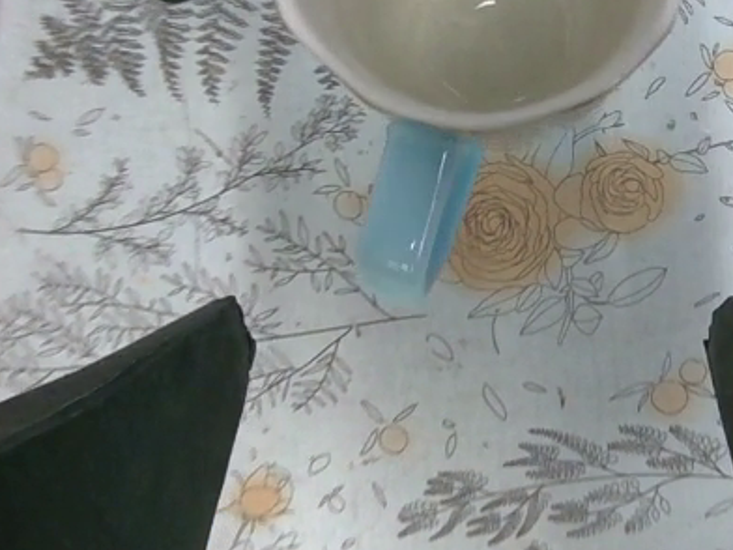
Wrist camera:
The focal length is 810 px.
Input: Give me the range from the camera to the spot at pixel [255, 188].
Output: The spot at pixel [255, 188] has a depth from the camera of 27.1 cm.
Input: Give the depth of the spot at pixel [273, 390] relative to the camera.
Output: The spot at pixel [273, 390] sits 27.4 cm from the camera.
Input: Checking: how far is the spot at pixel [350, 296] from my camera right now?
Output: The spot at pixel [350, 296] is at a depth of 26.7 cm.
Input: Compute the depth of the spot at pixel [621, 287] in camera coordinates.
Output: From the look of it, the spot at pixel [621, 287] is 25.0 cm from the camera.
Input: what depth is the spot at pixel [55, 184] at
Output: Seen from the camera, the spot at pixel [55, 184] lies at a depth of 28.4 cm.
Input: What is the depth value of the spot at pixel [40, 328]?
Output: The image puts the spot at pixel [40, 328] at a depth of 28.8 cm.
Input: Please tell me the depth of the spot at pixel [96, 122] as seen from the camera.
Output: In camera coordinates, the spot at pixel [96, 122] has a depth of 28.0 cm.
